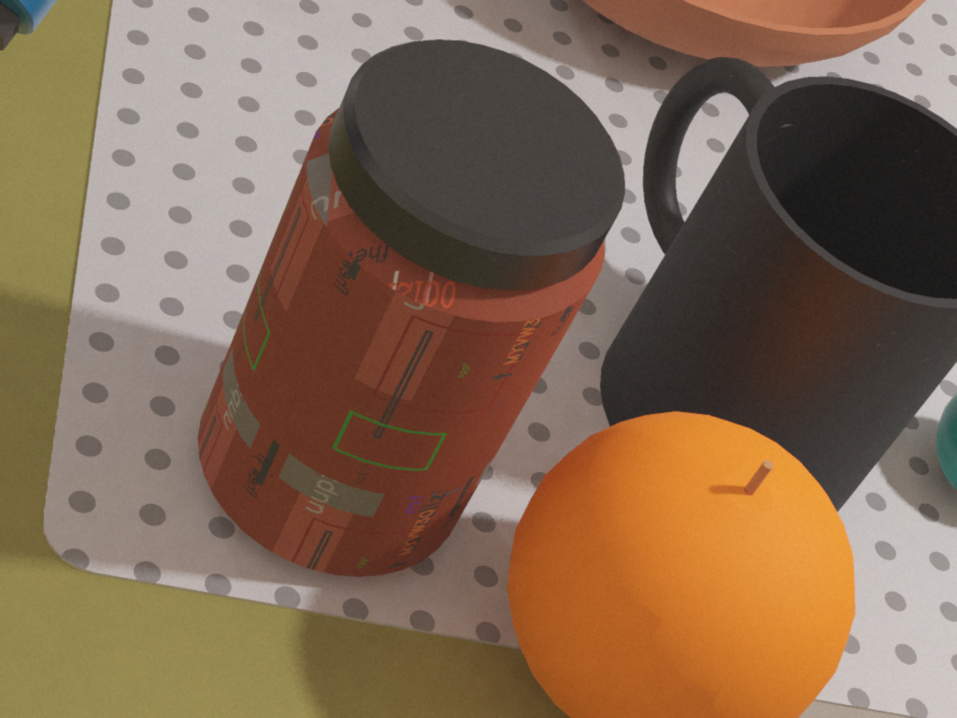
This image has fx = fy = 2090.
Question: The mug located at (779, 294) is how far from the camera?
Answer: 51.6 cm, roughly.

Question: What is the direct line distance between the jar located at (407, 305) and the mug located at (779, 294)?
Answer: Around 11.9 cm, point to point.

Question: Now find how far the spot at pixel (224, 499) is from the spot at pixel (865, 14).
Answer: Approximately 32.7 cm.

Question: Which object lies further away from the lens, the spot at pixel (421, 70) or the spot at pixel (101, 3)?
Answer: The spot at pixel (101, 3), by depth.

Question: Which is closer to the camera if you compare the spot at pixel (292, 262) and the spot at pixel (865, 14)?
Answer: It's the spot at pixel (292, 262).

Question: Which is at a greater distance from the camera, the spot at pixel (224, 499) or the jar located at (407, 305)?
Answer: The spot at pixel (224, 499) sits farther back.

Question: In the actual world, the spot at pixel (421, 70) is how far from the spot at pixel (561, 245)?
Answer: 5.3 cm

